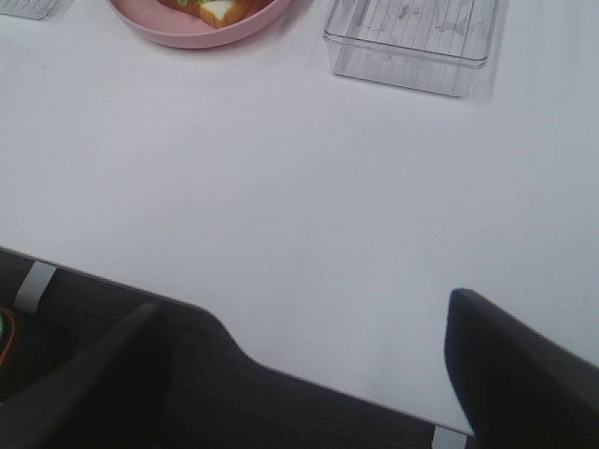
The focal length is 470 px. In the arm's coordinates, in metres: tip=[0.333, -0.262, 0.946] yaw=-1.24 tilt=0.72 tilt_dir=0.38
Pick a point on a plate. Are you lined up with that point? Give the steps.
Plate: pixel (167, 27)
Spot straight below the gripper: (304, 360)
Offset right in the image ≈ -0.133 m
Offset up in the image ≈ 0.309 m
Image right, in the arm's axes = (cos(yaw), sin(yaw)) = (cos(-1.24), sin(-1.24)) = (0.325, -0.946)
Image up, in the arm's axes = (-sin(yaw), cos(yaw)) = (0.946, 0.325)
Move = offset right × image right + offset up × image up = -0.133 × (0.325, -0.946) + 0.309 × (0.946, 0.325) = (0.249, 0.226) m
Target = tip + move = (0.333, -0.262) + (0.249, 0.226) = (0.582, -0.036) m
Length of the move = √(0.249² + 0.226²) = 0.336 m
Lined up (within 0.02 m)? 0.336 ≥ 0.02, so no
